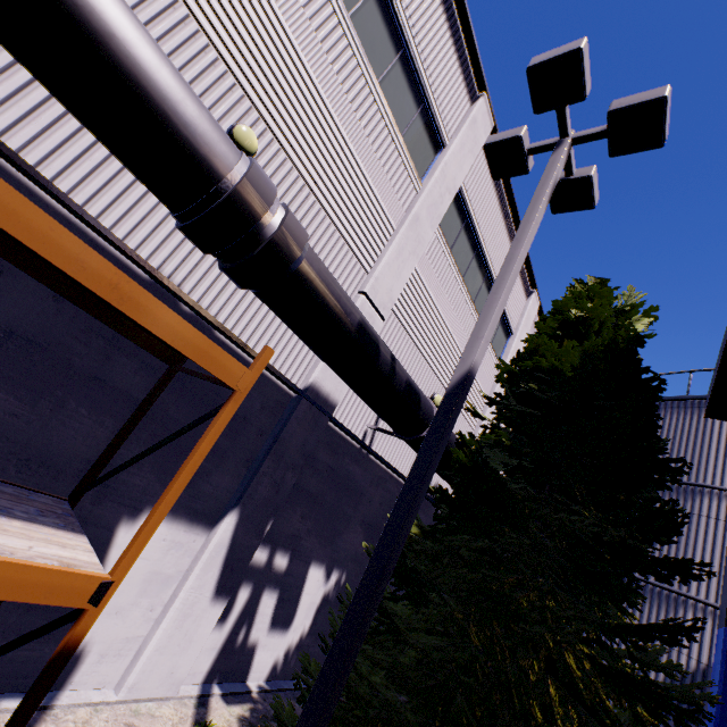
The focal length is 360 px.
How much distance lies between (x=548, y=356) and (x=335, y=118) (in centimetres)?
572

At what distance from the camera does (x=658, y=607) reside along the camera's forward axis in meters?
9.93

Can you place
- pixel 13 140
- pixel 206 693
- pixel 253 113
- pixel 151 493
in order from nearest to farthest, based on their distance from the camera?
pixel 13 140
pixel 151 493
pixel 253 113
pixel 206 693

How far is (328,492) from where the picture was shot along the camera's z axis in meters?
7.99

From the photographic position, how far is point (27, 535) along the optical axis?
3.19 meters

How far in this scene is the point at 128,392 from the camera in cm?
483

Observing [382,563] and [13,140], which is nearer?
[382,563]

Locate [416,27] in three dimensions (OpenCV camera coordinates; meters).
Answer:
(1.16, -7.39, 8.01)

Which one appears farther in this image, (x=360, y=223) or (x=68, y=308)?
(x=360, y=223)

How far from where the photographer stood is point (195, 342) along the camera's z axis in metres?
3.48

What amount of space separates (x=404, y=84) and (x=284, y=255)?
651 centimetres

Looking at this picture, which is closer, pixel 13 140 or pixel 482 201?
pixel 13 140

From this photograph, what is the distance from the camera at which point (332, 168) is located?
6828 millimetres

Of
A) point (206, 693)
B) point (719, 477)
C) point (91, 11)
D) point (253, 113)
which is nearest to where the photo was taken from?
point (91, 11)

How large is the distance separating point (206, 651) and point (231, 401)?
17.4 ft

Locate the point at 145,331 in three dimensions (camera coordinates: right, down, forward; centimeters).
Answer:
(-280, -42, 467)

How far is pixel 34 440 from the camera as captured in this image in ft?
13.7

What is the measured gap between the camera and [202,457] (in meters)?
3.69

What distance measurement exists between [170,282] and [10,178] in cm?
173

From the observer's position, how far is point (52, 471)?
171 inches

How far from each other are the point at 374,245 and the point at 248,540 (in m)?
6.30

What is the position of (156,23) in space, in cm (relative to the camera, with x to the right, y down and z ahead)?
(-256, -420, 449)

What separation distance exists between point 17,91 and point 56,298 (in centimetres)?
208
